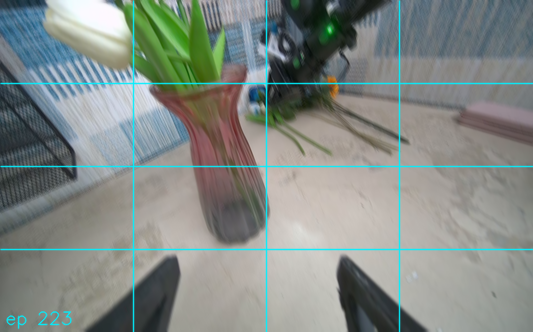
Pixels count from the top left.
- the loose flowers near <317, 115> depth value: 565 millimetres
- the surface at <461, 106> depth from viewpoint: 497 millimetres
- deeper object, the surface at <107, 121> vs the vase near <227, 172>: the surface at <107, 121>
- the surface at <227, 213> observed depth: 247 millimetres
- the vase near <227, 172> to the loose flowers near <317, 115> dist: 432 millimetres
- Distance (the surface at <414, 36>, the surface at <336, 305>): 652 millimetres
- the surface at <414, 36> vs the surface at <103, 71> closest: the surface at <103, 71>
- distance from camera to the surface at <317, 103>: 589 millimetres
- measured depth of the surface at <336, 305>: 205 millimetres
